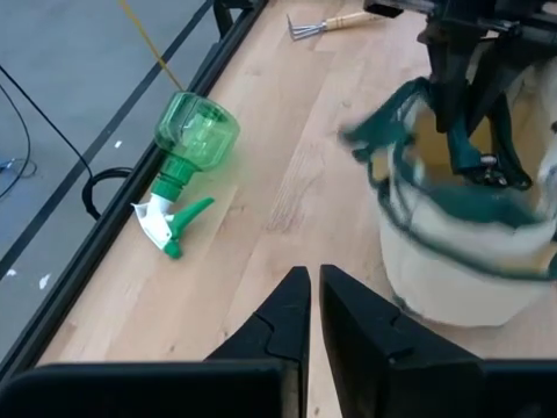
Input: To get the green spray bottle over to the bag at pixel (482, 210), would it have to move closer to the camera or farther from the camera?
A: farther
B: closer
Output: B: closer
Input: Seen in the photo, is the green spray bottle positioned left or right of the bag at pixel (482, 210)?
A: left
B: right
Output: A: left
